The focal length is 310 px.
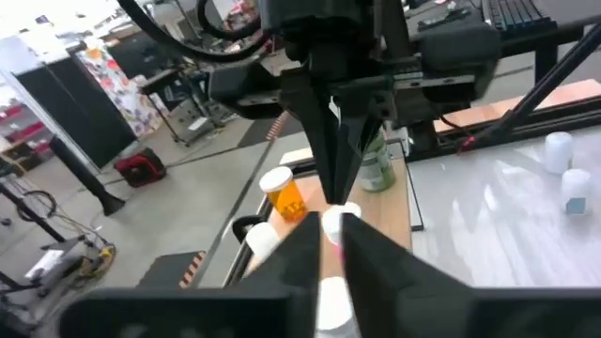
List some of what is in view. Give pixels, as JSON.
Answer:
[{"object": "narrow slit", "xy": [329, 236]}]

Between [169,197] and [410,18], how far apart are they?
2.863 m

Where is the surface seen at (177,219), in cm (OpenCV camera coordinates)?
(-112.3, 42.5, 271.7)

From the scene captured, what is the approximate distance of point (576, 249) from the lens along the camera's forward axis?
15.19 inches

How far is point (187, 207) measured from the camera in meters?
2.827

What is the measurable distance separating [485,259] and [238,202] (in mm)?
2264

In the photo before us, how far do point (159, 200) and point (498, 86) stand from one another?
3265 millimetres

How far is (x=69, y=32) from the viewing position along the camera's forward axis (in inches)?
163.29

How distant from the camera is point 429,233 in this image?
1.622 feet

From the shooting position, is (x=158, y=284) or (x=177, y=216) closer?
(x=158, y=284)

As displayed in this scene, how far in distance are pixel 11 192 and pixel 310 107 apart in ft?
11.586

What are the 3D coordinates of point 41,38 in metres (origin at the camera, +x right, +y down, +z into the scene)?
(-3.409, -1.732, 3.925)

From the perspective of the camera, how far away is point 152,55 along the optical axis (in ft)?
12.206

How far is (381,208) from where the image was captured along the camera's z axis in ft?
1.212

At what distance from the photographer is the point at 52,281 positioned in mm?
2684

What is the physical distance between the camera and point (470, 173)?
56.3 centimetres

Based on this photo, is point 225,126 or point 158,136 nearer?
point 225,126
